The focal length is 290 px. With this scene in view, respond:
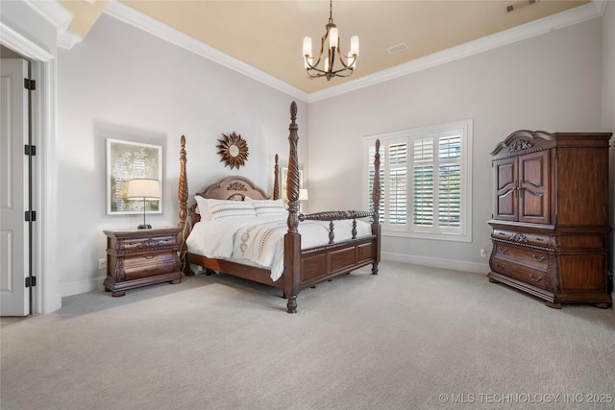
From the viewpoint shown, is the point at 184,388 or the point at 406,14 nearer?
the point at 184,388

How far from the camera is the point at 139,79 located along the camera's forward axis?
4.02m

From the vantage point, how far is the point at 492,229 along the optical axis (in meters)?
4.30

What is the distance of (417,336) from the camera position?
7.91 feet

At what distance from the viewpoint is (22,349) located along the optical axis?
2.14 metres

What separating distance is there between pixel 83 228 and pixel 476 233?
5.46 m

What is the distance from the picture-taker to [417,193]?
5184mm

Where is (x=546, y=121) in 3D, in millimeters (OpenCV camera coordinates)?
(3264, -1143, 4008)

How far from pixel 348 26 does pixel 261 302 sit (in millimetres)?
3835

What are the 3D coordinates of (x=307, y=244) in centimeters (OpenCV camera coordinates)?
(-1, 44, 328)

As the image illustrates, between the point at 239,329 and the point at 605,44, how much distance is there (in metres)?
5.21

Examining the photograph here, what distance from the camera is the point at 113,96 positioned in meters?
3.78

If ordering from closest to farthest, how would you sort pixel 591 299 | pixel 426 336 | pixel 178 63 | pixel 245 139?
pixel 426 336
pixel 591 299
pixel 178 63
pixel 245 139

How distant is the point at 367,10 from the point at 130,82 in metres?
3.25

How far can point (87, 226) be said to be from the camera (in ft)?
11.8

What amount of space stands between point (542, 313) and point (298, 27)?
4.51 metres

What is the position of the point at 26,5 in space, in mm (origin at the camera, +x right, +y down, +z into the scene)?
(-2505, -1781, 2613)

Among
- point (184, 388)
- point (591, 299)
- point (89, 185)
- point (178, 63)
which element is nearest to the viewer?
point (184, 388)

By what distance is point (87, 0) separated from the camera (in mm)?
2834

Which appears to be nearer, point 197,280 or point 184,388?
point 184,388

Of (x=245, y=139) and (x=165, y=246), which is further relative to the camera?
(x=245, y=139)

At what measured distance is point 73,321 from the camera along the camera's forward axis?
2.67m

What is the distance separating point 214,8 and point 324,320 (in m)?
3.96
